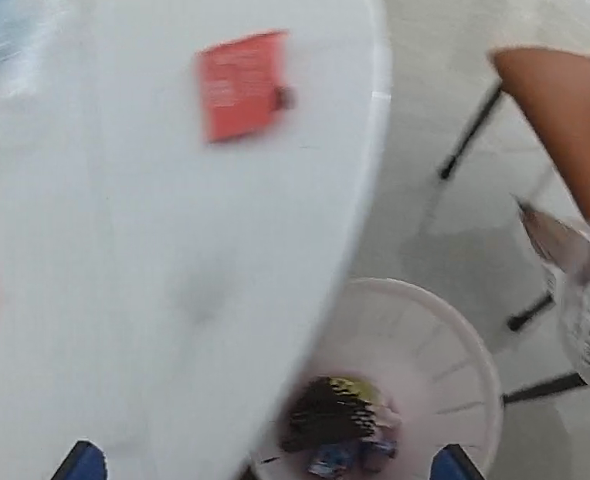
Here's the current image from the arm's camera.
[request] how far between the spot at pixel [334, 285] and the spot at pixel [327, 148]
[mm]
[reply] 82mm
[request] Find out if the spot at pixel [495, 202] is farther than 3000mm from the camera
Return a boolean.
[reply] false
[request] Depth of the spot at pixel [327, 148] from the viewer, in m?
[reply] 0.267m
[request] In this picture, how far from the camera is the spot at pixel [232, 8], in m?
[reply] 0.329m
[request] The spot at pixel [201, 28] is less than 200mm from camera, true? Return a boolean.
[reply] false
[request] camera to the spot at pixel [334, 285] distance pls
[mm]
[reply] 231mm
